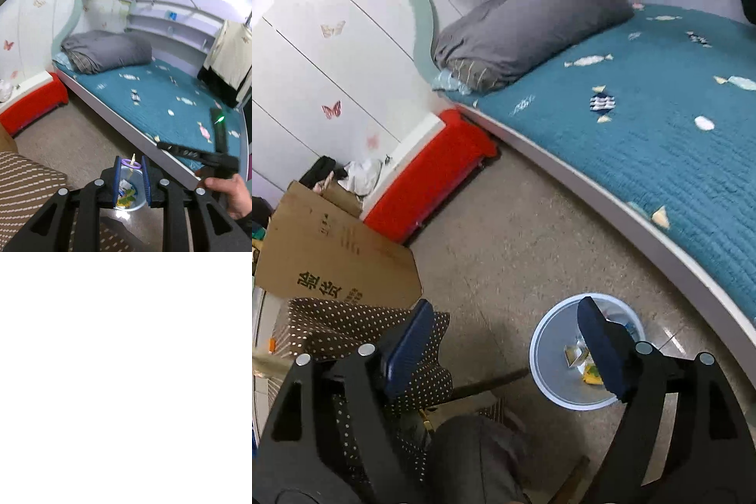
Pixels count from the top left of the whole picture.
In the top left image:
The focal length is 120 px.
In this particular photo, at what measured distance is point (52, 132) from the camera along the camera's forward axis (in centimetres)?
99.1

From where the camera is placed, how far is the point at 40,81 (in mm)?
876

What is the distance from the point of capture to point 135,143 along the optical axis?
0.687 m

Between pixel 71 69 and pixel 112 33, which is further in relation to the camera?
pixel 112 33

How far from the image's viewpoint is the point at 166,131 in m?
0.591

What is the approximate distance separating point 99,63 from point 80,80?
0.205 meters

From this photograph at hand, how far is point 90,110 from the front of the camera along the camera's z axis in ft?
4.029

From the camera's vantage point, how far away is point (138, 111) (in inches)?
26.58

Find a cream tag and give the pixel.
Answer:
(133, 159)

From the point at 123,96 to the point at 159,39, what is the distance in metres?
1.195

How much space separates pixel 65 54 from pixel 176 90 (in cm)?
117.0

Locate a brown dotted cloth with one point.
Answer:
(13, 184)

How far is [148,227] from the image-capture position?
593 millimetres

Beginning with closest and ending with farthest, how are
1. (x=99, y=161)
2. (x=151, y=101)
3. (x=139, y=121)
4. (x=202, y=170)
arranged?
(x=202, y=170) < (x=139, y=121) < (x=151, y=101) < (x=99, y=161)

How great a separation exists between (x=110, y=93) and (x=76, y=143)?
20.75 inches

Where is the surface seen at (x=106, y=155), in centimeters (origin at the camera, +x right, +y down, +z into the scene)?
(-15.8, 23.4, 93.1)

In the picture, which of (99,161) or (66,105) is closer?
(99,161)

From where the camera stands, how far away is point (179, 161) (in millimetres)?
514

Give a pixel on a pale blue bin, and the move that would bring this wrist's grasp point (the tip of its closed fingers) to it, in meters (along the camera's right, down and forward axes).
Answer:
[139,205], offset (0.058, 0.351, 0.358)

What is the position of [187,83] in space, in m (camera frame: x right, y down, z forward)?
(0.630, -0.450, 1.066)
